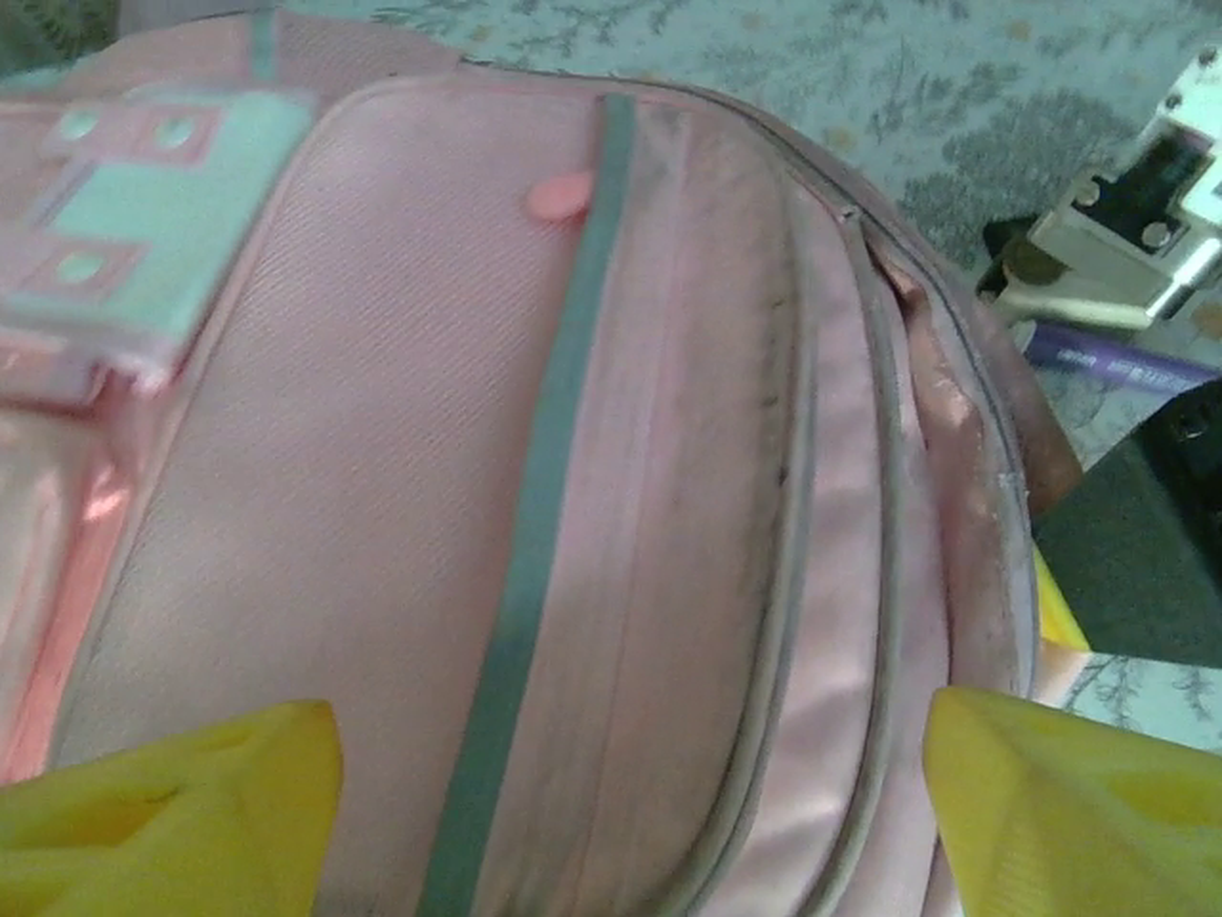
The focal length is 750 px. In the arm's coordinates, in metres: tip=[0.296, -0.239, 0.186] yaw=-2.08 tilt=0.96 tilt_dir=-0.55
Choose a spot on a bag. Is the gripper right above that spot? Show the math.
Bag: at (384, 480)
Where the gripper would land: (618, 774)
Error right in the picture ≈ -0.053 m
Error up in the picture ≈ 0.063 m
Picture right, in the arm's axes = (cos(yaw), sin(yaw)) = (cos(-2.08), sin(-2.08)) = (-0.487, -0.873)
Picture up, in the arm's axes = (-sin(yaw), cos(yaw)) = (0.873, -0.487)
Move = error right · picture right + error up · picture up = -0.053 · (-0.487, -0.873) + 0.063 · (0.873, -0.487) = (0.081, 0.016) m
Goal = tip + move = (0.296, -0.239) + (0.081, 0.016) = (0.377, -0.223) m
Length of the move = √(0.081² + 0.016²) = 0.083 m
Lined up (within 0.02 m)? 0.083 ≥ 0.02, so no
